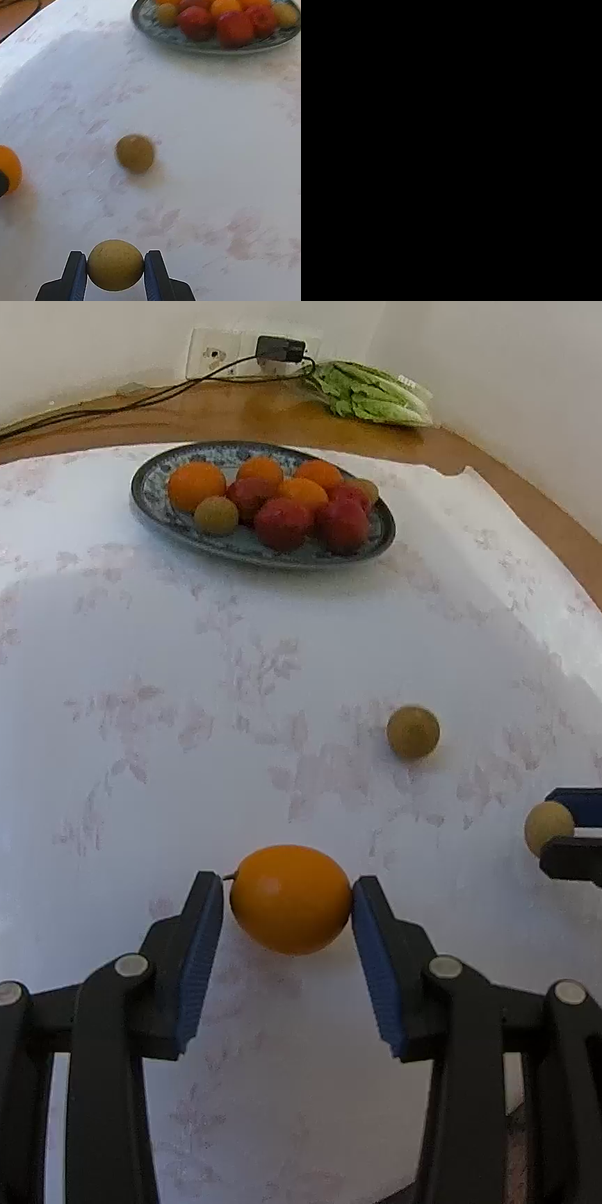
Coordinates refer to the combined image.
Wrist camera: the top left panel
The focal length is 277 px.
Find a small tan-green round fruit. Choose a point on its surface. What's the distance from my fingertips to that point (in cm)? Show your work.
Where the fingertips would meet: at (119, 265), depth ≈ 12.9 cm
Small tan-green round fruit: at (115, 265), depth ≈ 11.4 cm
Forward = object depth − fingertip depth = 11.4 − 12.9 = -1.5 cm
Right of the fingertips ≈ -0.2 cm
Down from the fingertips ≈ -0.4 cm
Total distance = √(forward² + right² + down²) = √((-1.5)² + (-0.2)² + (-0.4)²) = 1.6 cm
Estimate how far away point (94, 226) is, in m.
0.168
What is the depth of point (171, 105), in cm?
19.5
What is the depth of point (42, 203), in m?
0.187
